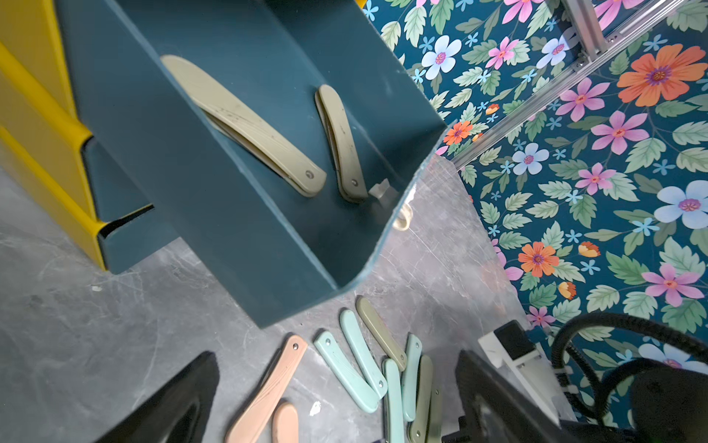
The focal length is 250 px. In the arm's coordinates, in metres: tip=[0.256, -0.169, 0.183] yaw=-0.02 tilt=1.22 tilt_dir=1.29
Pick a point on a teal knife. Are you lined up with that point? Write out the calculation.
Teal knife: pixel (347, 319)
Spot straight below the gripper: (225, 401)
Error right in the picture ≈ 0.119 m
Error up in the picture ≈ 0.083 m
Picture right, in the arm's axes = (cos(yaw), sin(yaw)) = (cos(-0.02), sin(-0.02)) = (1.000, -0.020)
Picture up, in the arm's axes = (-sin(yaw), cos(yaw)) = (0.020, 1.000)
Move = error right * picture right + error up * picture up = 0.119 * (1.000, -0.020) + 0.083 * (0.020, 1.000) = (0.121, 0.081) m
Goal = tip + move = (0.256, -0.169) + (0.121, 0.081) = (0.377, -0.088) m
Length of the move = sqrt(0.121^2 + 0.081^2) = 0.146 m
Lined up (within 0.02 m)? 0.146 >= 0.02, so no
